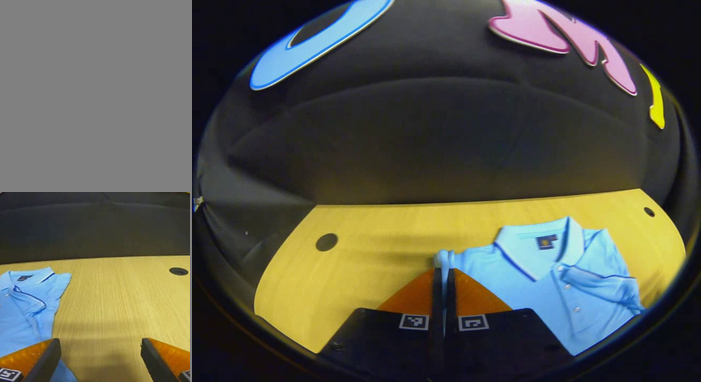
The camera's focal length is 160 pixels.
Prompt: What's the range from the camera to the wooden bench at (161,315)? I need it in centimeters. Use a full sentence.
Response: The distance between the camera and the wooden bench at (161,315) comes out to 26.6 centimeters.

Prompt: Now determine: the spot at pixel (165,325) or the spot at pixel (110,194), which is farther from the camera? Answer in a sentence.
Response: Out of the spot at pixel (165,325) and the spot at pixel (110,194), the one further from the camera is the spot at pixel (110,194).

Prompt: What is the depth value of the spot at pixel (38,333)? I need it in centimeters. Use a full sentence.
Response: The distance between the camera and the spot at pixel (38,333) comes out to 24.5 centimeters.

